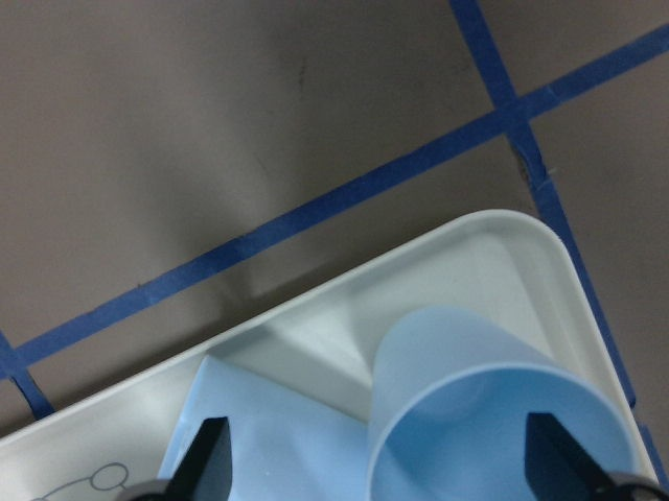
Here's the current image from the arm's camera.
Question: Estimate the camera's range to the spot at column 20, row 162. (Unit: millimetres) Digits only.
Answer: 198

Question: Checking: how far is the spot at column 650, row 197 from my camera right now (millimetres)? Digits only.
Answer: 208

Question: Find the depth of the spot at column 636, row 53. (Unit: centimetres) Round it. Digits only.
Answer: 20

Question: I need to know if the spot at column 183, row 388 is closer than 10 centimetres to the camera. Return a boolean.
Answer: False

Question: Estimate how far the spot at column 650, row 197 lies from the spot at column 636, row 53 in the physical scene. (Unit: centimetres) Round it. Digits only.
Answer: 6

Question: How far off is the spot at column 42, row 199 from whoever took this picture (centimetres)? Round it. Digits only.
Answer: 20

